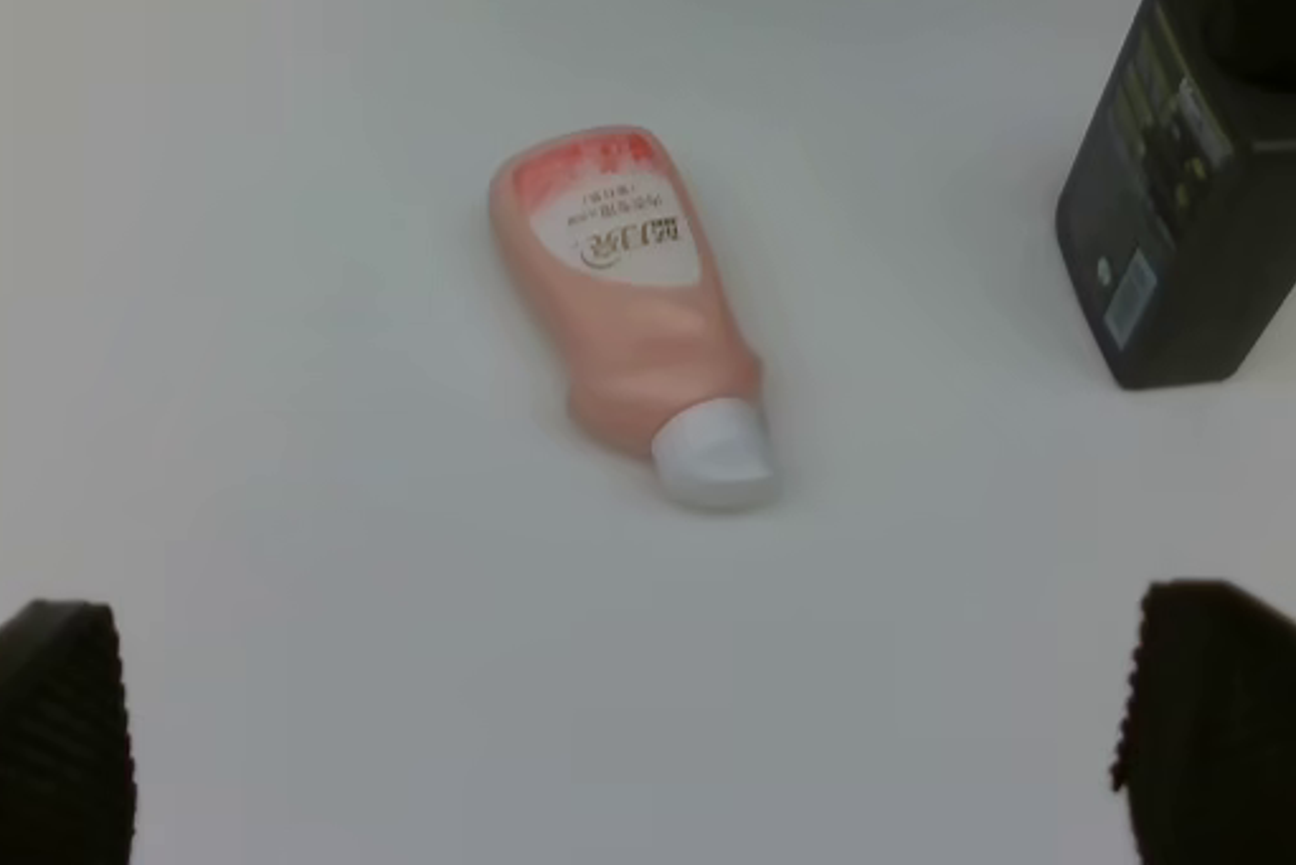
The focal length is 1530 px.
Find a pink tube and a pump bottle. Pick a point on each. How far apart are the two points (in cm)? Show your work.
Pink tube: pixel (627, 303), depth ≈ 40.0 cm
Pump bottle: pixel (1218, 194), depth ≈ 35.3 cm
Offset across the image ≈ 13.6 cm
Depth offset = 40.0 − 35.3 = 4.7 cm
Distance = √(offset across the image² + depth offset²) = √(13.6² + 4.7²) = 14.4 cm
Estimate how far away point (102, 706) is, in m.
0.116
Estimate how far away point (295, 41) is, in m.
0.491
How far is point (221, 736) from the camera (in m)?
0.360
